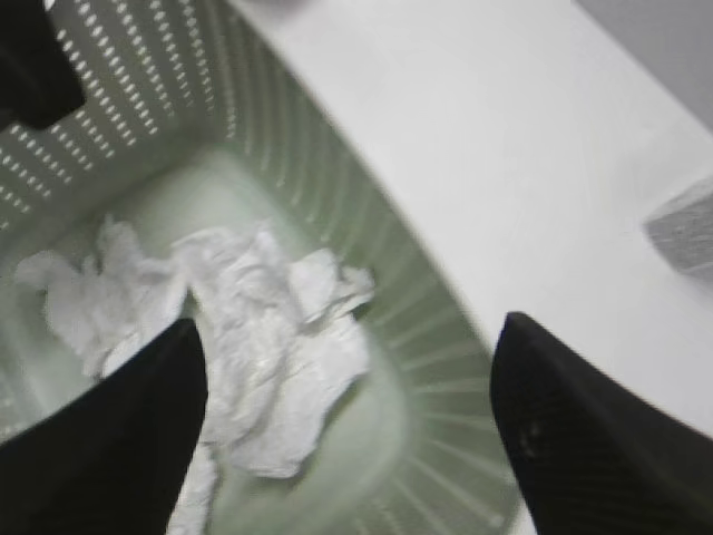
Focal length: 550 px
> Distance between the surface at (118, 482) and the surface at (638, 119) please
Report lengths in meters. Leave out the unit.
0.403
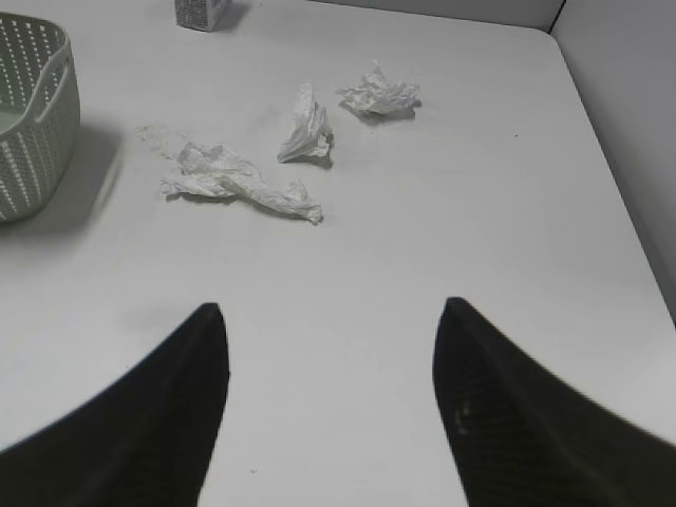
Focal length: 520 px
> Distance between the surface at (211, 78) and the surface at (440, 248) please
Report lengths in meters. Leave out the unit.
0.285
